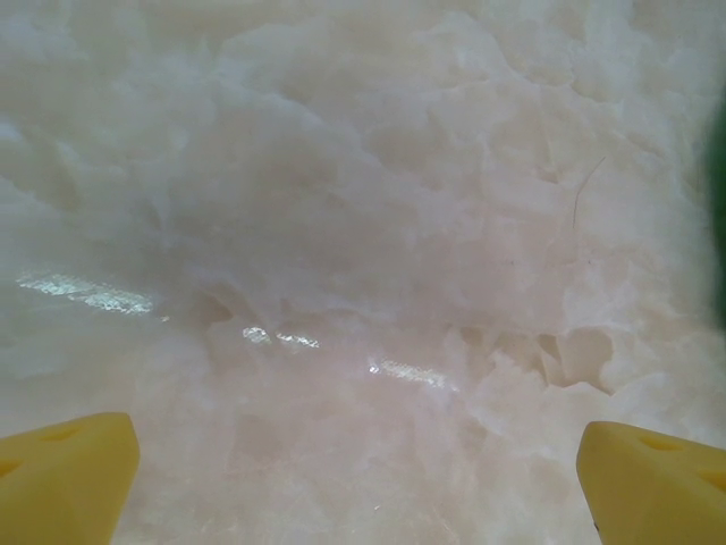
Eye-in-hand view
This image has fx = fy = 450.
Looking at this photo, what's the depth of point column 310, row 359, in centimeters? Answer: It's about 15.3 centimeters away.
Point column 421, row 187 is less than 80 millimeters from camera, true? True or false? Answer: False
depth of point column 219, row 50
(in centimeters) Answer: Approximately 14.8 centimeters.
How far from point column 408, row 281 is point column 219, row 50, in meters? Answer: Best guess: 0.102 meters.
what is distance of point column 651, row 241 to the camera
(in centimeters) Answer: Approximately 20.2 centimeters.
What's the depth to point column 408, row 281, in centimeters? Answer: The depth is 16.5 centimeters.
